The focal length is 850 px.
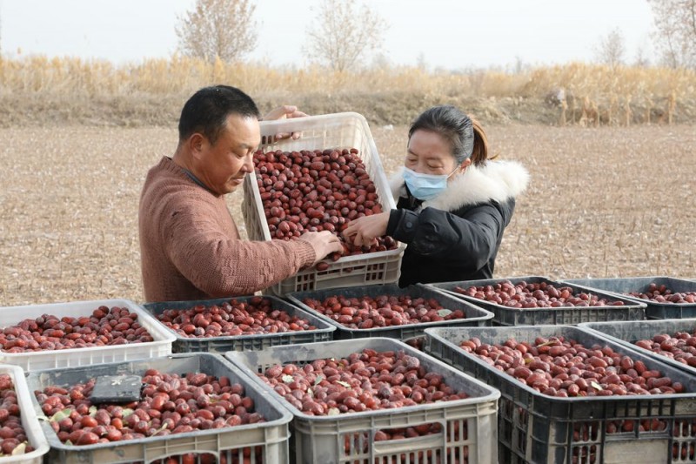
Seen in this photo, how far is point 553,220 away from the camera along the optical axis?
1215 cm

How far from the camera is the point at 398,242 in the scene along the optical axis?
410 centimetres

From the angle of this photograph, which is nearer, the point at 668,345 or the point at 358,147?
the point at 668,345

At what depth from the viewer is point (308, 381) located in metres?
2.82

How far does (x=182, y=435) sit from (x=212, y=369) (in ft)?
2.53

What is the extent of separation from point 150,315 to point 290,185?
1038 millimetres

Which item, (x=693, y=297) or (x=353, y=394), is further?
(x=693, y=297)

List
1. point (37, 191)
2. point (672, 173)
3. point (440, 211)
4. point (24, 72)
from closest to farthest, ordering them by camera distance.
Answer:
point (440, 211), point (37, 191), point (672, 173), point (24, 72)

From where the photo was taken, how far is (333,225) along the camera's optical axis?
13.2 feet

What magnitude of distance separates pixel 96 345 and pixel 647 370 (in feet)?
6.64

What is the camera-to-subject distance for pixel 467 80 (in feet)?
98.5

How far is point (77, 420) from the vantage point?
242cm

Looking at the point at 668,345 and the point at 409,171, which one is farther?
the point at 409,171

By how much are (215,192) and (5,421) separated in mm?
1696

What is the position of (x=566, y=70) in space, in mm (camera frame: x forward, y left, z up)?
(29203, -7543, 5548)

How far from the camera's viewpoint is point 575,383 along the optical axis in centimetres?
277

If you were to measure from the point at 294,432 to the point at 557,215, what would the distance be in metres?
10.6

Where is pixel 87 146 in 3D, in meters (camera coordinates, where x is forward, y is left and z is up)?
(18.88, 5.81, 1.90)

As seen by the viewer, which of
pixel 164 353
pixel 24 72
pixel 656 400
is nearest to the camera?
pixel 656 400

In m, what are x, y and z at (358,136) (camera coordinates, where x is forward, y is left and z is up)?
(4.47, -0.06, 0.51)

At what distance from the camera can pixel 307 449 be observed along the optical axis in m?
2.38

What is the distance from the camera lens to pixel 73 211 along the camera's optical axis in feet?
39.5

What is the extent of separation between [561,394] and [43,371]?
1.67m
